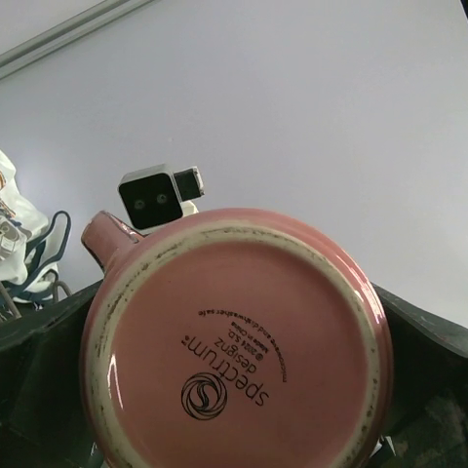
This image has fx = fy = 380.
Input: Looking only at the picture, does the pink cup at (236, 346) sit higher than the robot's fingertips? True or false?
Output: False
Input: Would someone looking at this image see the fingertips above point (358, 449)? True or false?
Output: True
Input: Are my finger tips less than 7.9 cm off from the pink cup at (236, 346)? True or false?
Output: True
